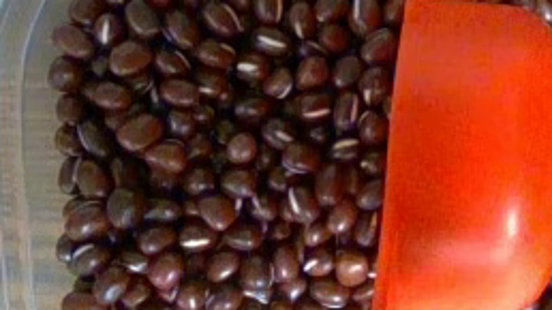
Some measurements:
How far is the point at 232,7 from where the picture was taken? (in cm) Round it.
I'd estimate 13 cm.

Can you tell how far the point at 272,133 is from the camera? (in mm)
Roughly 129 mm.

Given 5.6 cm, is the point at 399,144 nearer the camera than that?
no

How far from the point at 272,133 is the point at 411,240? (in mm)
That's roughly 36 mm.

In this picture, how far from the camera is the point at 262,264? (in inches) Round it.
It's 5 in away.

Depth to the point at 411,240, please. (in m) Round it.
It's 0.11 m away.

